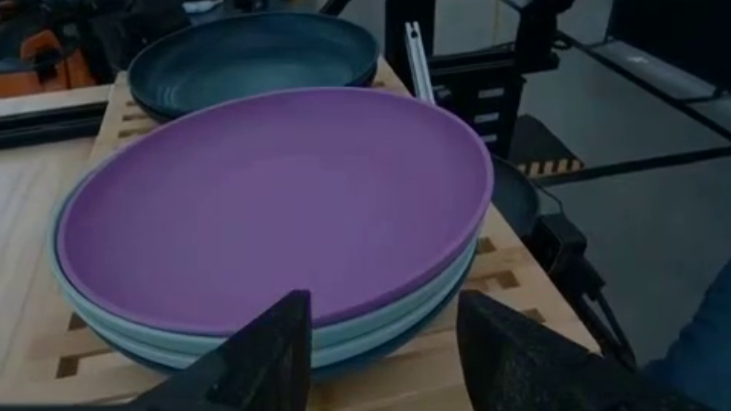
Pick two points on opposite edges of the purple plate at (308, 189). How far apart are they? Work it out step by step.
Actual size ~ 18.9 cm
Opposite edges: (59, 229), (491, 192)
Size in pixels = sqrt((491 - 59)**2 + (229 - 192)**2) = 434 px
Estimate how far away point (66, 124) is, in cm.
74.5
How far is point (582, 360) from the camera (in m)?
0.072
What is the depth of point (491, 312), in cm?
9.2
